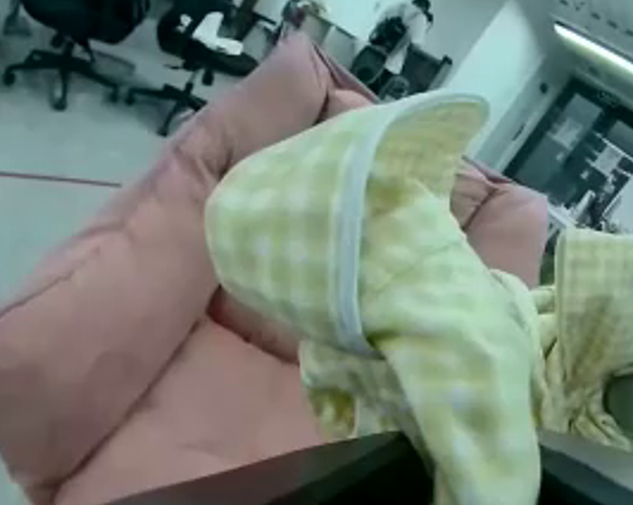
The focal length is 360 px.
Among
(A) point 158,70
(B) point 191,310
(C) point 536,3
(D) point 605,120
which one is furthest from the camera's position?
(D) point 605,120

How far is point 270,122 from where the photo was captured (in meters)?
0.597

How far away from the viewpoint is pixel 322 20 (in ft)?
14.625

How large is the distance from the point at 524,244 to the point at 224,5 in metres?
2.285

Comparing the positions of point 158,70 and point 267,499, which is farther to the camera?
point 158,70

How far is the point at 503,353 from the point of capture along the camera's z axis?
0.077 metres

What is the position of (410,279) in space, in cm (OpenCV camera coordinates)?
(2.4, 0.7, 9.0)

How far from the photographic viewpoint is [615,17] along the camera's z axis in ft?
8.278

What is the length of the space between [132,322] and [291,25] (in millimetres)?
5427

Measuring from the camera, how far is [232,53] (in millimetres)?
2125

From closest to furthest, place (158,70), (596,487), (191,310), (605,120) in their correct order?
(596,487)
(191,310)
(158,70)
(605,120)

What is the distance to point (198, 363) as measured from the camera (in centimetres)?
53.2

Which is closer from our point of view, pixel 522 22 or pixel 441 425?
pixel 441 425

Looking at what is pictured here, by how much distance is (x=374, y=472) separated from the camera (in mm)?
78

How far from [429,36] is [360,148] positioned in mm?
4483

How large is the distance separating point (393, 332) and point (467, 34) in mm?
4354

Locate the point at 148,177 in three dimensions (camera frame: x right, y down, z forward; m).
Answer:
(-0.223, -0.095, 0.488)

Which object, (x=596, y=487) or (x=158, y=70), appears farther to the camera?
(x=158, y=70)

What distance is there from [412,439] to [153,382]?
0.458 meters

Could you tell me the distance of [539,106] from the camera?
4.106 meters

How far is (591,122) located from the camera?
11.930ft

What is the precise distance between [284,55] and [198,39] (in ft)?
5.535

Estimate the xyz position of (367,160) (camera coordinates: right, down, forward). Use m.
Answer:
(0.013, -0.024, 0.094)
